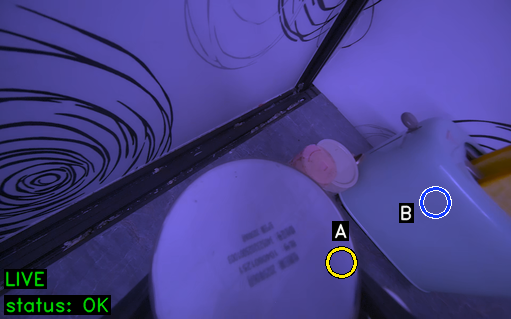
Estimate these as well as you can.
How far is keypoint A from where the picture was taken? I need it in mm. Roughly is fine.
65
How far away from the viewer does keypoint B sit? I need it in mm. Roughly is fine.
215
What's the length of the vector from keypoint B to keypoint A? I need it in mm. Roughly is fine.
240
